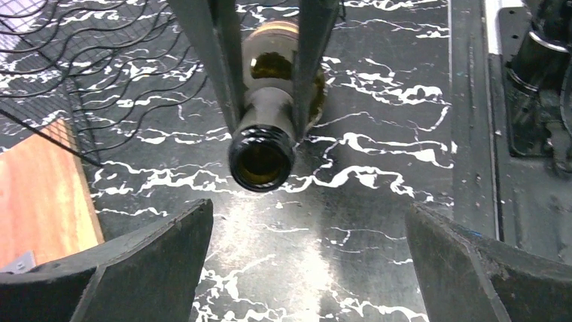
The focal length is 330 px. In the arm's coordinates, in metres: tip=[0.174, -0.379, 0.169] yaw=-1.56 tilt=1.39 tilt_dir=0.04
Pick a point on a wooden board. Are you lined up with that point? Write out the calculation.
Wooden board: at (50, 225)
Where the gripper would land if it went straight down: (342, 275)
Error right in the picture ≈ -0.314 m
Error up in the picture ≈ 0.059 m
Picture right, in the arm's axes = (cos(yaw), sin(yaw)) = (cos(-1.56), sin(-1.56)) = (0.011, -1.000)
Picture up, in the arm's axes = (-sin(yaw), cos(yaw)) = (1.000, 0.011)
Move = error right × picture right + error up × picture up = -0.314 × (0.011, -1.000) + 0.059 × (1.000, 0.011) = (0.056, 0.315) m
Target = tip + move = (0.174, -0.379) + (0.056, 0.315) = (0.230, -0.064) m
Length of the move = √(0.056² + 0.315²) = 0.320 m
Lined up (within 0.02 m)? 0.320 ≥ 0.02, so no
